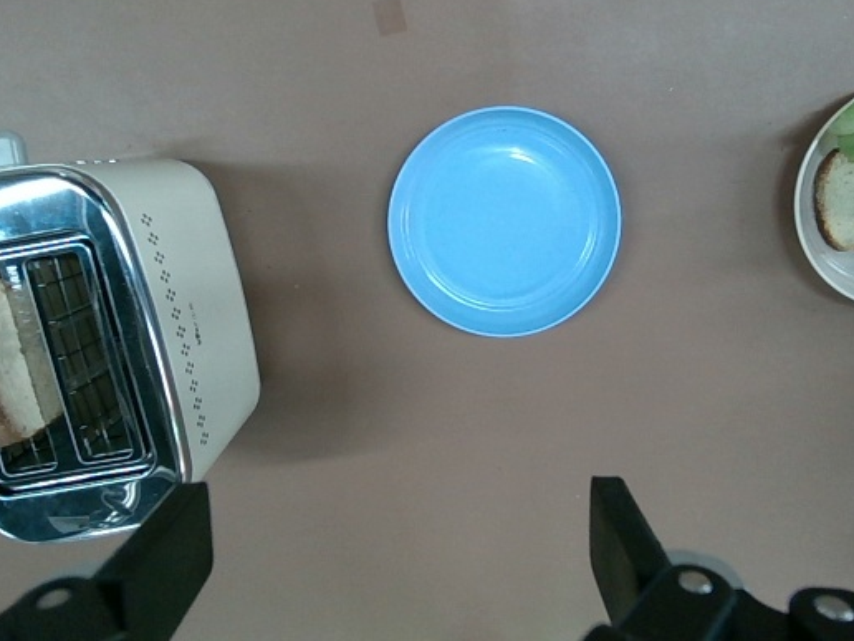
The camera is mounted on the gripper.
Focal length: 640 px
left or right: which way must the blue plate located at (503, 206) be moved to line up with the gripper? Left
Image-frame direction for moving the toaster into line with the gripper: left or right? Right
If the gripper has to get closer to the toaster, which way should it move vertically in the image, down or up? Up
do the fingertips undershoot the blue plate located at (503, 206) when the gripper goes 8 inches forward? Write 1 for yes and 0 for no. 1
